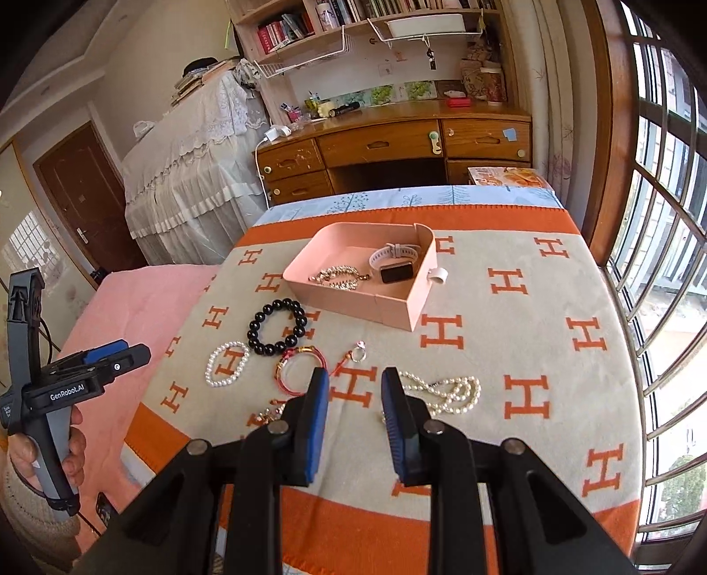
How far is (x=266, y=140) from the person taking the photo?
1.085 meters

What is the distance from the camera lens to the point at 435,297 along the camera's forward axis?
0.313m

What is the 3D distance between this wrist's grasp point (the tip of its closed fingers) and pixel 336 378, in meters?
0.156

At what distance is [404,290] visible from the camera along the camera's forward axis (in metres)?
0.328

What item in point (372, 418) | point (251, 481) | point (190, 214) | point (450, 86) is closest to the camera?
point (251, 481)

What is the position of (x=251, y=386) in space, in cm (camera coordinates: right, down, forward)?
(-12.4, 9.8, 29.8)

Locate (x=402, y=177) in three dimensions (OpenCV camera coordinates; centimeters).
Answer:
(22.4, -59.9, 115.6)

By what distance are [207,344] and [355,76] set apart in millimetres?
1493

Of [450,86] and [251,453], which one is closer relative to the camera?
[251,453]

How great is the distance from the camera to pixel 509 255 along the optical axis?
1.057 feet

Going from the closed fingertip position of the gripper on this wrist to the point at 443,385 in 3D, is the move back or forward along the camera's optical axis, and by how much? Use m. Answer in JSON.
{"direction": "forward", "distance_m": 0.111}

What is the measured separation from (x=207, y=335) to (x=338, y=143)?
2.990 ft

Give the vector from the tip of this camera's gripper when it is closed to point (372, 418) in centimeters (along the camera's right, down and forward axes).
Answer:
(1.5, 7.0, 10.9)

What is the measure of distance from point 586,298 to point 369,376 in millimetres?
283

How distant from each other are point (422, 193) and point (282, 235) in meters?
0.292

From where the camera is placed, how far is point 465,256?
34.4 cm

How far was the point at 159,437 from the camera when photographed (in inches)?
10.79

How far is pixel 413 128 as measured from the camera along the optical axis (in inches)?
32.01

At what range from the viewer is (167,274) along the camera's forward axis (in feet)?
2.936

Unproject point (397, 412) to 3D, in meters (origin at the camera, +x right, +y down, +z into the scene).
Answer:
(0.015, 0.038, 0.089)

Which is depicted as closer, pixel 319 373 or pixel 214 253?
pixel 319 373

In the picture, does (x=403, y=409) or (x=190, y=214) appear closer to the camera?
(x=403, y=409)

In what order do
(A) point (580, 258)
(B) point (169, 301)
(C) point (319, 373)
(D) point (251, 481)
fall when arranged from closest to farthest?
(D) point (251, 481) → (C) point (319, 373) → (A) point (580, 258) → (B) point (169, 301)

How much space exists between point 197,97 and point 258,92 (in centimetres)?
36.7

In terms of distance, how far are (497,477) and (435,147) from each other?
1.037m

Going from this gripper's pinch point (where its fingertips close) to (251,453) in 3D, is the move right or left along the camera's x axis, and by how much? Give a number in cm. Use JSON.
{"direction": "left", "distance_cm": 3.0}

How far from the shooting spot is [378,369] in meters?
0.271
